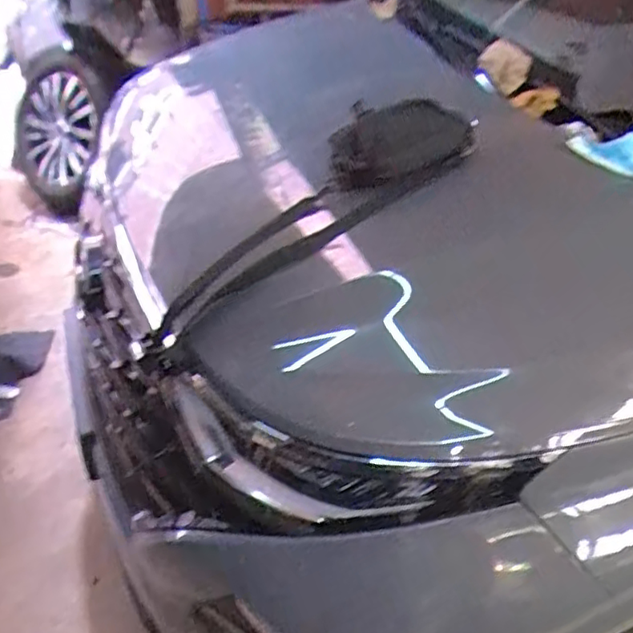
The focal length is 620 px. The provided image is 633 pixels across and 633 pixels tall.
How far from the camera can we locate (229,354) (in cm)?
94.3

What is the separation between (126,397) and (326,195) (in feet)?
1.607

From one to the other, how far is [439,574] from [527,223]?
595mm

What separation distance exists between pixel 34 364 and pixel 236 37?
4.555ft

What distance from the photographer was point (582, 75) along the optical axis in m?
1.214

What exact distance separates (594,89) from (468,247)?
0.401m

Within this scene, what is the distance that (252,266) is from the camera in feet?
3.013

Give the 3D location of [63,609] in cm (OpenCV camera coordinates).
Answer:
(-61.8, 71.6, 152.1)

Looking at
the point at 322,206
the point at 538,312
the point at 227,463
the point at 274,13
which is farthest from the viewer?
the point at 274,13

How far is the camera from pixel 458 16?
2.137 meters

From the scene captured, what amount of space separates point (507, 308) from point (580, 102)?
0.402 metres

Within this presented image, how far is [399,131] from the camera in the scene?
3.268 feet

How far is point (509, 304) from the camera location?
113.2cm

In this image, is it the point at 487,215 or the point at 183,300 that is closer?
the point at 183,300

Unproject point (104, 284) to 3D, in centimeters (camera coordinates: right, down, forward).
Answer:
(-41.6, -6.2, 122.2)

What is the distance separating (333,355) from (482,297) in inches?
13.90

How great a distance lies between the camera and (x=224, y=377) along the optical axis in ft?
3.150

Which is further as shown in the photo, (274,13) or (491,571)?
(274,13)

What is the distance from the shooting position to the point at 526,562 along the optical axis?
0.973 metres

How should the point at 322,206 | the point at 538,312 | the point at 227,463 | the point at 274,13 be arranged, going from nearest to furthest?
the point at 227,463, the point at 322,206, the point at 538,312, the point at 274,13

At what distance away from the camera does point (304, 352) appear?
0.938 metres

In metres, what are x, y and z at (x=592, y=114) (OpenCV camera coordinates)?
(0.499, -0.365, 1.125)

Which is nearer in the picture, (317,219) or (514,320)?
(317,219)
